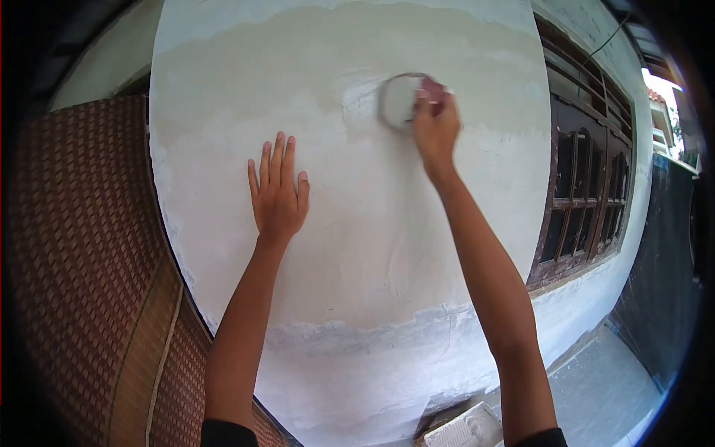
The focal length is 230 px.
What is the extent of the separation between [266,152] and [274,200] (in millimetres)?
81

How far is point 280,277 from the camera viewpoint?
440 mm

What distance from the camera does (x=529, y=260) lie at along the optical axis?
50.7 cm

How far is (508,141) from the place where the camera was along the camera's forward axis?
0.381m

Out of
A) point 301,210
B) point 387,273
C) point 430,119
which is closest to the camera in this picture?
point 430,119

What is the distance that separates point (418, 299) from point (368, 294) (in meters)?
0.121

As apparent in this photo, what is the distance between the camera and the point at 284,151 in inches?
13.30

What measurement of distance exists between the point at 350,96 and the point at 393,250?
29.5 centimetres

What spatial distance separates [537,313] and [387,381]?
620 millimetres

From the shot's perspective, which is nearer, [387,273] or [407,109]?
[407,109]

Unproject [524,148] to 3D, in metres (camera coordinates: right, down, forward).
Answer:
(0.375, -0.181, 0.387)

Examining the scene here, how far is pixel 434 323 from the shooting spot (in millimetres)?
537

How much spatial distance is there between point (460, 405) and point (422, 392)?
517 mm

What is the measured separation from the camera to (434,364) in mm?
620

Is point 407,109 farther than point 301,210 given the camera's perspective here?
No

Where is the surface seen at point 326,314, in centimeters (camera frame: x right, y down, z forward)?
(-6.8, 19.0, 48.4)

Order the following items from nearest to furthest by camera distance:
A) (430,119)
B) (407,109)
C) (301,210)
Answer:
(430,119) → (407,109) → (301,210)

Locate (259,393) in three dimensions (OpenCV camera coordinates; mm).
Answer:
(-353, 593, 610)

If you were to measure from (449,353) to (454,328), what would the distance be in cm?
12.4

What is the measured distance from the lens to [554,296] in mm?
590

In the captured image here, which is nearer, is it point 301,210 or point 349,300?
point 301,210

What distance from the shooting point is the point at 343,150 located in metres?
0.363

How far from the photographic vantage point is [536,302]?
60.3cm
